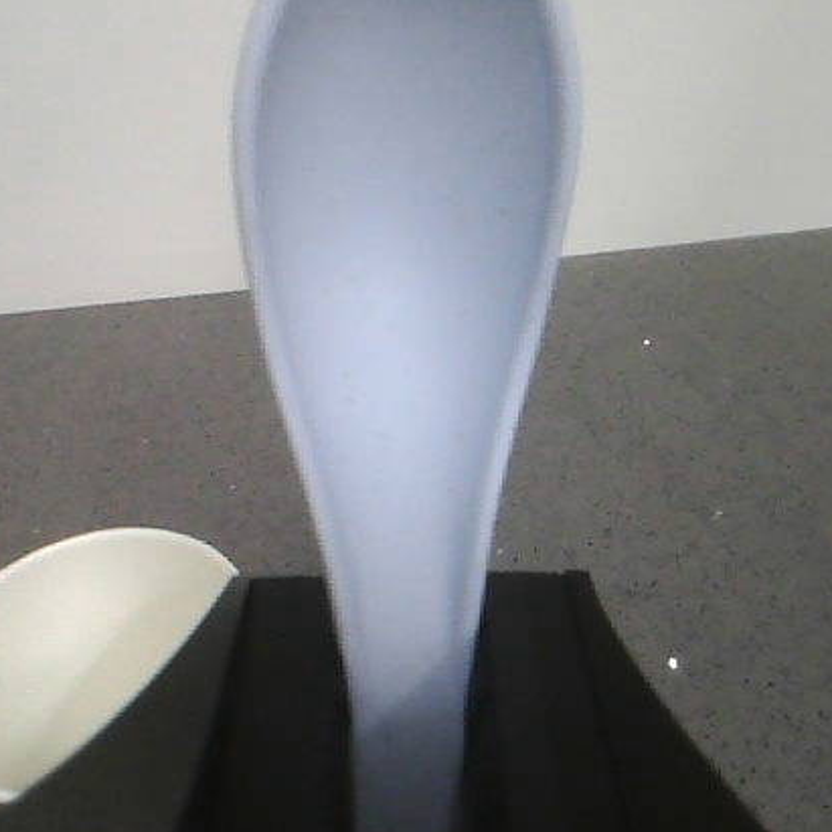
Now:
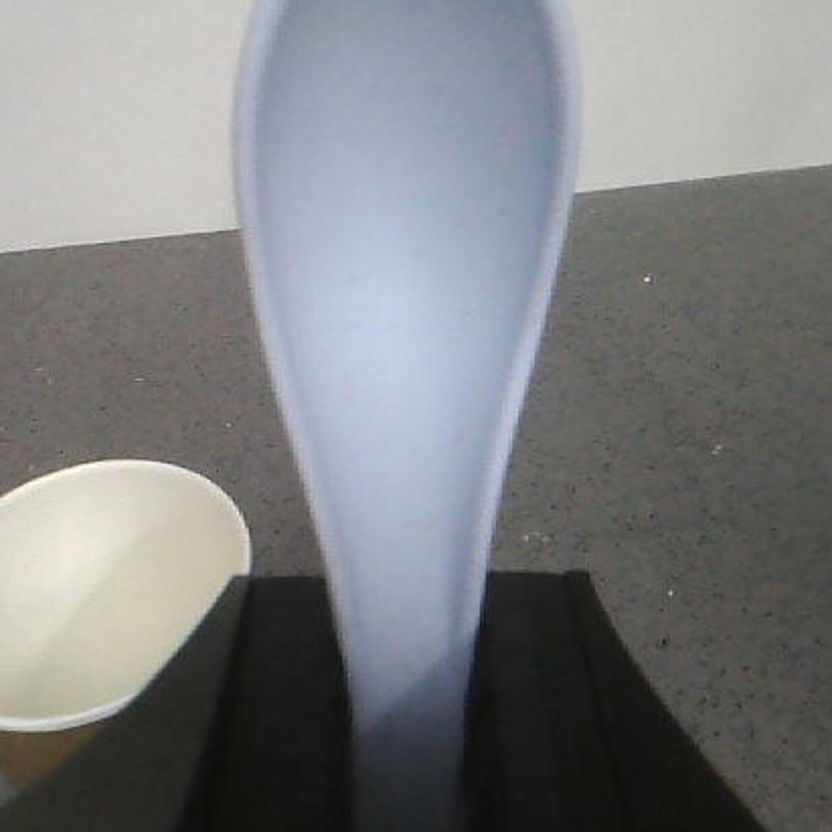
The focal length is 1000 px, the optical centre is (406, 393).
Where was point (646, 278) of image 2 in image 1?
[645, 341]
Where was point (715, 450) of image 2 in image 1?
[715, 516]
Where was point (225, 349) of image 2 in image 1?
[229, 410]
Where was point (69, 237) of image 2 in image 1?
[77, 298]
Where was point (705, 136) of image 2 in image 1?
[702, 202]
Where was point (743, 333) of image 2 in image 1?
[742, 397]
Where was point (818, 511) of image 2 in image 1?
[819, 579]
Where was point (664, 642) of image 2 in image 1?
hidden
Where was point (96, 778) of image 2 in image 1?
on the gripper
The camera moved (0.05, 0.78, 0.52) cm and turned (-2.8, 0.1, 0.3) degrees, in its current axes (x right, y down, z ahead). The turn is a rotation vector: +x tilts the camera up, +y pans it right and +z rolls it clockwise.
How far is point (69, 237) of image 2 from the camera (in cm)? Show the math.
Match in image 1: (77, 298)
Lens distortion: small
With the camera's turn undone = (77, 298) rotated by (2.8, -0.1, -0.3) degrees = (73, 250)
Disparity in y = 250 - 237 = 13 px
Pixels from centre = 250 - 393 = -143 px
Depth = (focal length * move down - pixels from centre * move ahead) / disparity = (1000 * 0.78 - (-143) * 0.52) / 13 = (780 - (-74.36)) / 13 = 854.36 / 13 = 65.7 cm
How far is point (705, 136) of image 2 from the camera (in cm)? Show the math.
Match in image 1: (702, 202)
Lens distortion: small
With the camera's turn undone = (702, 202) rotated by (2.8, -0.1, -0.3) degrees = (702, 149)
Disparity in y = 149 - 136 = 13 px
Pixels from centre = 149 - 393 = -244 px
Depth = (focal length * move down - pixels from centre * move ahead) / disparity = (1000 * 0.78 - (-244) * 0.52) / 13 = (780 - (-126.88)) / 13 = 906.88 / 13 = 69.8 cm
